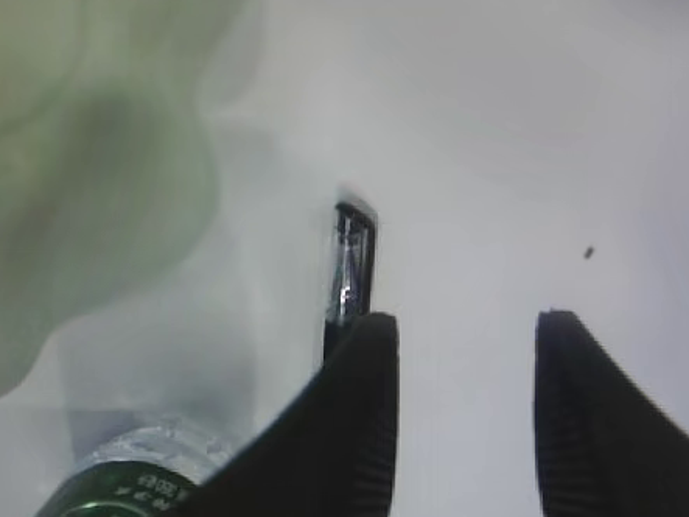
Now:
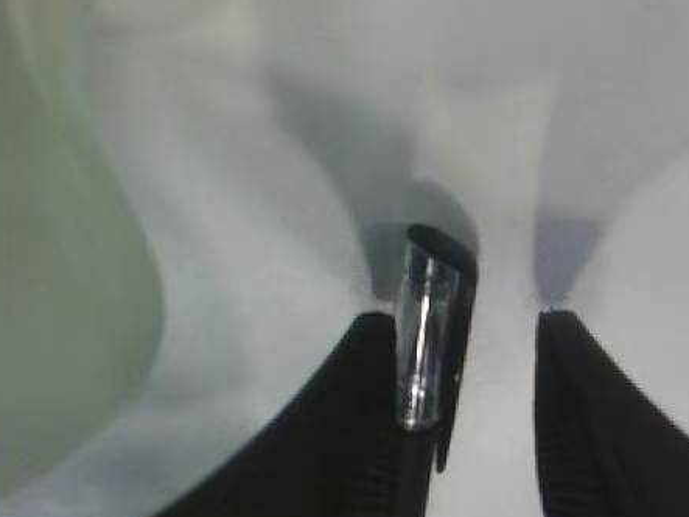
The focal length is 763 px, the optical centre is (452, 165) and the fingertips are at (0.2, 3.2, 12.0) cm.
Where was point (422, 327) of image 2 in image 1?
[345, 259]
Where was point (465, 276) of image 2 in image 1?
[370, 231]
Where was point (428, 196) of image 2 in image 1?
[345, 189]
